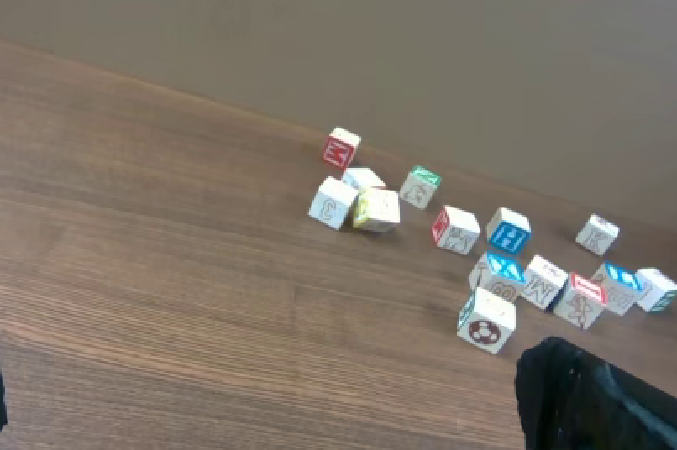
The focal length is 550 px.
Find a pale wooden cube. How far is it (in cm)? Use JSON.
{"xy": [482, 324], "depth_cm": 39.1}
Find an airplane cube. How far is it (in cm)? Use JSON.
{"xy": [457, 230], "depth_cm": 49.1}
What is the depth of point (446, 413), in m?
0.334
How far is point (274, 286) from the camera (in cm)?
38.7
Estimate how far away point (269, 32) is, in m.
0.598
